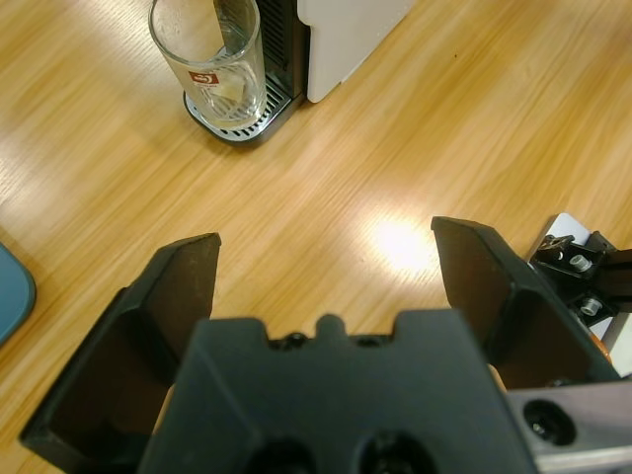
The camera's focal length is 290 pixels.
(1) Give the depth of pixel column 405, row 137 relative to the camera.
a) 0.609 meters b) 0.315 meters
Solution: b
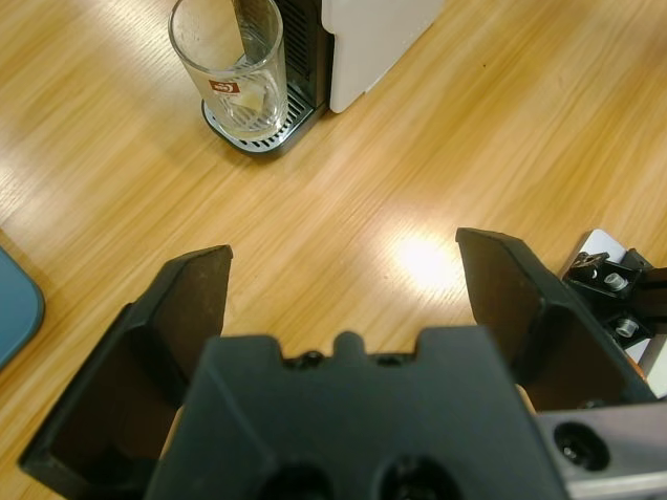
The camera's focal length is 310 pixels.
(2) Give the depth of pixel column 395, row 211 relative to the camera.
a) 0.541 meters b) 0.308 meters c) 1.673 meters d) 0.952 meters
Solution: b
